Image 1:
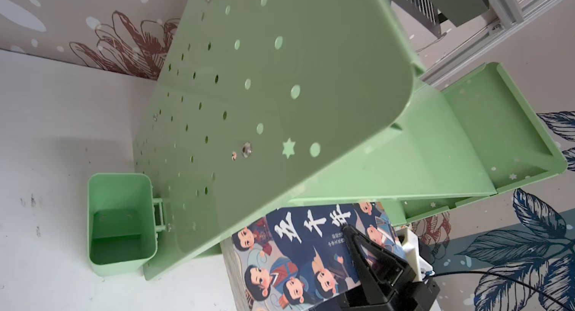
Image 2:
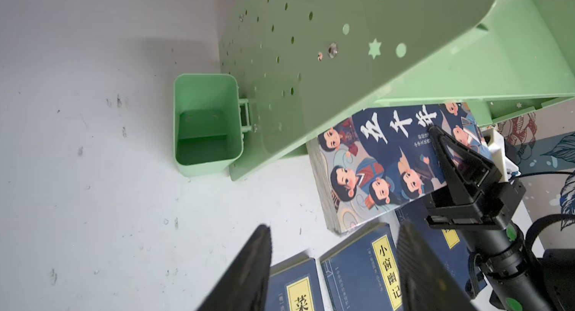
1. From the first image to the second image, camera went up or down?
down
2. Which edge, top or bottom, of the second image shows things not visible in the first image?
bottom
